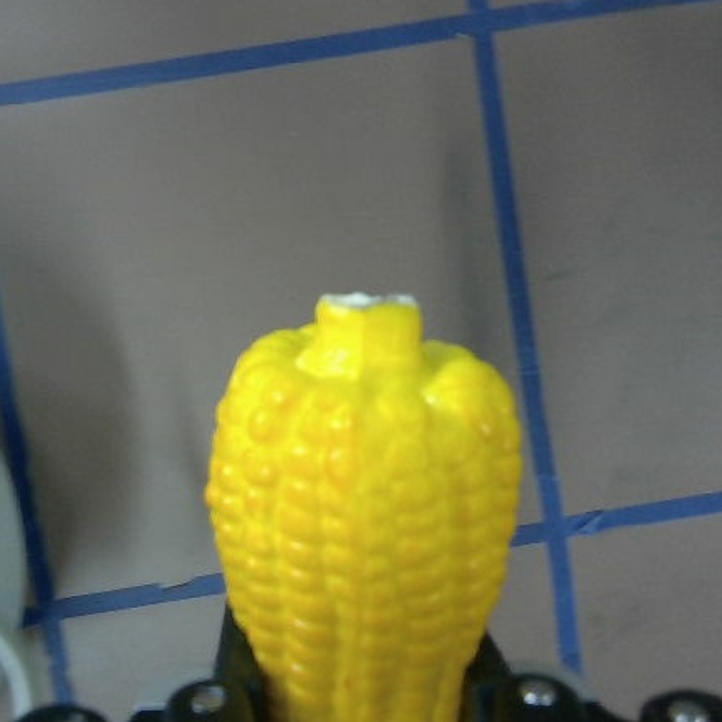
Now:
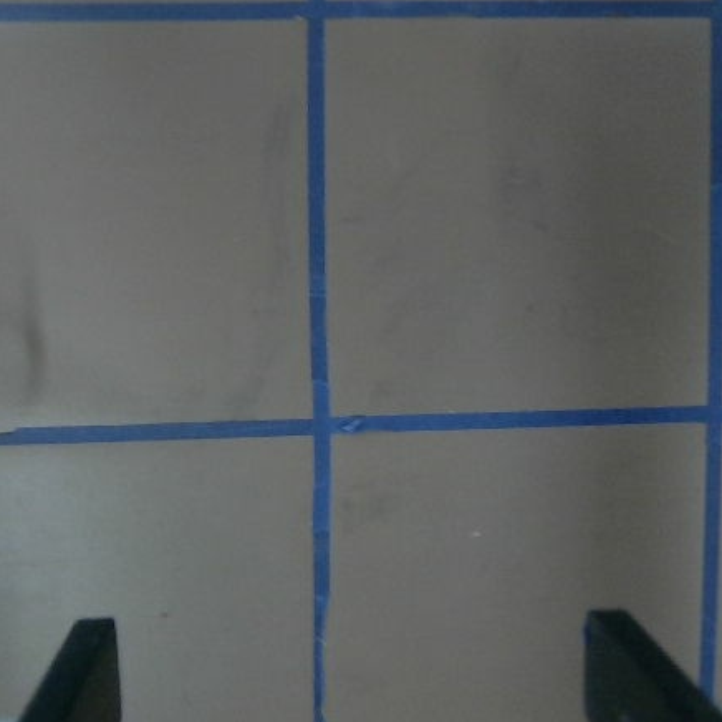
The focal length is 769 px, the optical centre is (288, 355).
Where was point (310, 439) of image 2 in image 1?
[543, 546]
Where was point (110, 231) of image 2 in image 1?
[269, 327]
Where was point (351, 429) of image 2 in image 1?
[591, 529]
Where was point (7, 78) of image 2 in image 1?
[124, 161]
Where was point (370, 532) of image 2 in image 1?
[626, 648]
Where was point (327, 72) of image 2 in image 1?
[509, 97]
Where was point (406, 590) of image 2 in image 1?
hidden
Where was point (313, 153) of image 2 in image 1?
[505, 198]
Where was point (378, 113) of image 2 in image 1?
[578, 138]
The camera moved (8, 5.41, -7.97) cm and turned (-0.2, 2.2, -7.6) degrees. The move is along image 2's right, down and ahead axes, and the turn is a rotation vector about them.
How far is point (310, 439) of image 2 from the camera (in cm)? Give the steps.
Match in image 1: (543, 546)
Lens distortion: small
Corrected for the turn = (543, 546) rotated by (0.2, -2.2, 7.6) degrees = (484, 571)
Shift in x = 484 - 310 = 174 px
Pixels from centre = 484 - 288 = 196 px
Depth = (focal length × move right - pixels from centre × move ahead) / shift = (769 × 8 - 196 × (-7.97)) / 174 = (6152 - (-1562.12)) / 174 = 7714.12 / 174 = 44.3 cm
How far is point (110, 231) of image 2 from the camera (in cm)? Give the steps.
Match in image 1: (269, 327)
Lens distortion: small
Corrected for the turn = (269, 327) rotated by (0.2, -2.2, 7.6) degrees = (244, 320)
Shift in x = 244 - 110 = 134 px
Pixels from centre = 244 - 288 = -44 px
Depth = (focal length × move right - pixels from centre × move ahead) / shift = (769 × 8 - (-44) × (-7.97)) / 134 = (6152 - 350.68) / 134 = 5801.32 / 134 = 43.3 cm
